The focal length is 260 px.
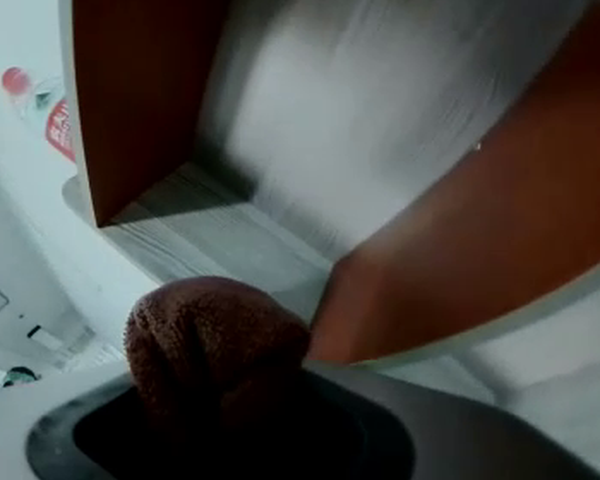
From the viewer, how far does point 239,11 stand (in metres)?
0.150

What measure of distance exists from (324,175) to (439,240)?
0.361 feet

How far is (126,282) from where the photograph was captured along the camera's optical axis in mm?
660

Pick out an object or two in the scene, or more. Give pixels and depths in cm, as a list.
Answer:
- cloth (210, 340): 7.3 cm

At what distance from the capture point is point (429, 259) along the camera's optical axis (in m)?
0.155

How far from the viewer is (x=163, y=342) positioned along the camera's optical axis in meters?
0.069

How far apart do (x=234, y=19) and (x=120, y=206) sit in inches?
7.19

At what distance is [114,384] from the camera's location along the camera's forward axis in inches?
2.44

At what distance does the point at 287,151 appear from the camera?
224 mm

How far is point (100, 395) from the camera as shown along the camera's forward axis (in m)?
0.056

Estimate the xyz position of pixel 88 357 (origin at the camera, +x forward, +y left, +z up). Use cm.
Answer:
(316.5, 338.8, -208.7)

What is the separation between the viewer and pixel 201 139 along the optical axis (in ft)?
0.787

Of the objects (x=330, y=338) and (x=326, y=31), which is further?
(x=330, y=338)

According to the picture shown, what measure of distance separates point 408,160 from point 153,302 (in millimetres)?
196

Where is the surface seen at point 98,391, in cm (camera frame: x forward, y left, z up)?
(5.6, 5.7, -4.9)

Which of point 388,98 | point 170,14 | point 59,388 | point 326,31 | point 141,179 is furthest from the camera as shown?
point 141,179

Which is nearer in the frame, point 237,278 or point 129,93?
point 129,93

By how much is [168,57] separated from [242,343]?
0.570ft
